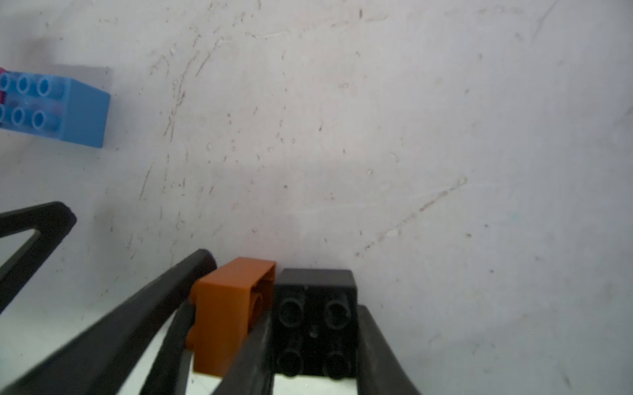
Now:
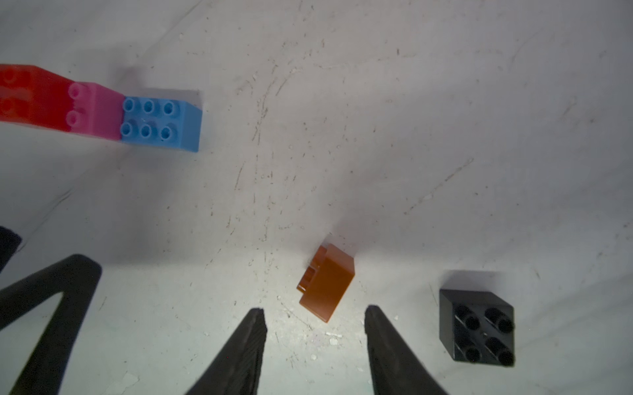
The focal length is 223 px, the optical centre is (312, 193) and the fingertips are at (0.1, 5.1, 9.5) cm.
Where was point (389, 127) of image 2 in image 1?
[342, 124]
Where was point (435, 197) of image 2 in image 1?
[403, 234]
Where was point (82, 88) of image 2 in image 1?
out of view
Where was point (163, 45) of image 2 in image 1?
[74, 11]
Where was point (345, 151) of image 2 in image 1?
[278, 156]
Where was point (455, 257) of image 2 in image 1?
[429, 332]
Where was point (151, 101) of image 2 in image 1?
[28, 78]
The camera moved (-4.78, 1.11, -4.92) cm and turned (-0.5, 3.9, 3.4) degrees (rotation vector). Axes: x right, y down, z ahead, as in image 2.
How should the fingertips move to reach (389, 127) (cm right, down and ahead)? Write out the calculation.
In image 1: (342, 124)
Lens distortion: small
Without the rotation = (342, 124) rotated by (0.5, -3.9, -3.4) degrees = (323, 121)
Shift in x = 323 - 389 = -66 px
Pixels from centre = 323 - 312 = 11 px
Depth = (focal length × move right - pixels from centre × move ahead) / shift = (223 × (-4.78) - 11 × (-4.92)) / (-66) = (-1065.94 - (-54.12)) / (-66) = -1011.82 / (-66) = 15.3 cm
Right of the camera ≈ 5.2 cm
Down from the camera ≈ -4.1 cm
From the fingertips = (right, down, depth) - fingertips = (5.2, -4.1, 15.3) - (0.1, 5.1, 9.5) = (5.1, -9.2, 5.8) cm
Would closing now pinch that exact spot? no
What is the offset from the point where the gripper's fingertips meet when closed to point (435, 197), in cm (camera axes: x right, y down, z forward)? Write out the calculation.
In image 1: (403, 234)
Lens distortion: small
Without the rotation = (403, 234) rotated by (0.5, -3.9, -3.4) degrees = (388, 226)
Shift in x = 388 - 435 = -47 px
Pixels from centre = 388 - 312 = 76 px
Depth = (focal length × move right - pixels from centre × move ahead) / shift = (223 × (-4.78) - 76 × (-4.92)) / (-47) = (-1065.94 - (-373.92)) / (-47) = -692.02 / (-47) = 14.7 cm
Right of the camera = (x - centre x) × depth / focal length = (435 - 312) × 14.7 / 223 = 8.1 cm
Down from the camera = (y - centre y) × depth / focal length = (197 - 193) × 14.7 / 223 = 0.3 cm
From the fingertips = (right, down, depth) - fingertips = (8.1, 0.3, 14.7) - (0.1, 5.1, 9.5) = (8.0, -4.8, 5.2) cm
Would closing now pinch that exact spot? no
